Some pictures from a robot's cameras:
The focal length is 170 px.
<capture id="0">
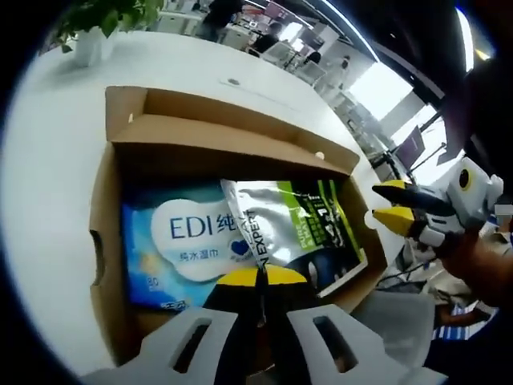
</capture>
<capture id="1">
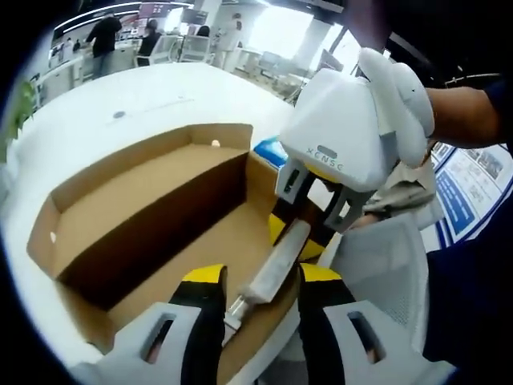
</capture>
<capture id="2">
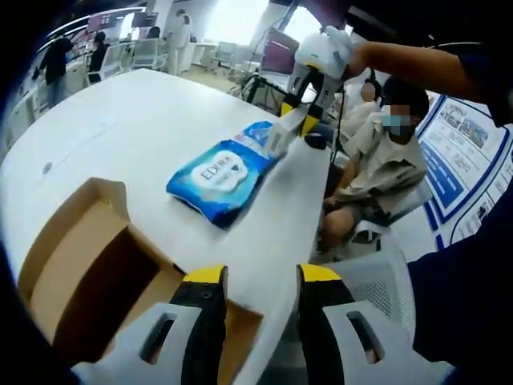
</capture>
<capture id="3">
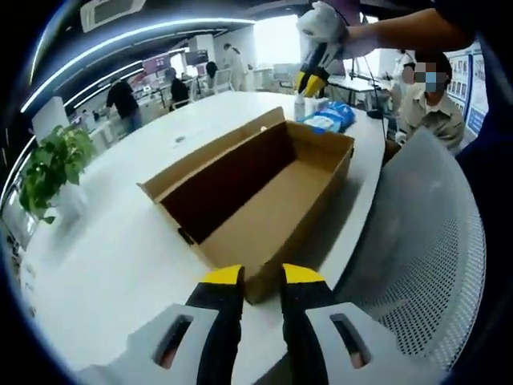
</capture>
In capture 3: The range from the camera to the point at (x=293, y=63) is 344.2 cm.
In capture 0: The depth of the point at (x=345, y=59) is 231.3 cm.
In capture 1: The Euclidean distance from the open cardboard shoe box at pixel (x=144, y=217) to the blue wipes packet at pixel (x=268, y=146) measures 27.8 cm.
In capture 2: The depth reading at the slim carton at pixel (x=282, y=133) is 24.0 cm.
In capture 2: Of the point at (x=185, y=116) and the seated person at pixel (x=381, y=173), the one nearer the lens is the point at (x=185, y=116).
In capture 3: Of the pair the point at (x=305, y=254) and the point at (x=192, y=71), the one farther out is the point at (x=192, y=71).
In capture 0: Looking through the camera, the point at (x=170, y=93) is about 19.0 cm away.
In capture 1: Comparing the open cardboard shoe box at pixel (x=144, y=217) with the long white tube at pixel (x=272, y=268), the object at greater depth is the long white tube.
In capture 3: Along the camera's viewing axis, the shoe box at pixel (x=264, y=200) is 29.6 cm out.
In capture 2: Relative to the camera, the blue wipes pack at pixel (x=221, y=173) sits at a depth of 27.7 cm.
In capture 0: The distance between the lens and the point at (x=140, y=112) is 15.9 cm.
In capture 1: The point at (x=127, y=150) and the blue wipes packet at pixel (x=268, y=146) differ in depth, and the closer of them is the point at (x=127, y=150).
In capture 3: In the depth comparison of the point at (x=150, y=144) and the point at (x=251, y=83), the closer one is the point at (x=150, y=144).
